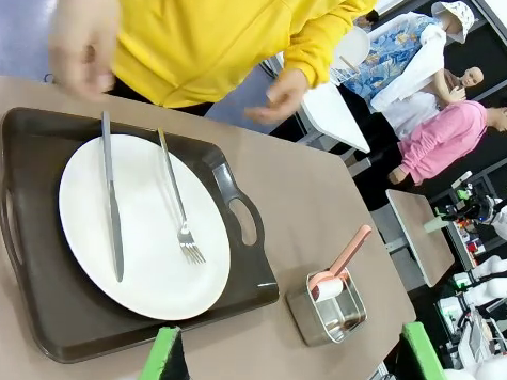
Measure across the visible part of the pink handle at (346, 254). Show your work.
Real span ≈ 10.8 cm
Opposite edges: (332, 274), (368, 225)
Span in pixels = √((368 − 332)² + (274 − 225)²) = 61 px
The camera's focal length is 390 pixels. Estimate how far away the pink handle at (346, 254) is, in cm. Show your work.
Depth = focal length × real span / span in pixels = 390 × 10.8 / 61 = 69.0 cm
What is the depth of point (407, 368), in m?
0.126
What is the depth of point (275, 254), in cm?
68.8
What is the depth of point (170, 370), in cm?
11.9
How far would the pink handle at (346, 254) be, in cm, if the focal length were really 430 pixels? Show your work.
Depth = focal length × real span / span in pixels = 430 × 10.8 / 61 = 76.1 cm
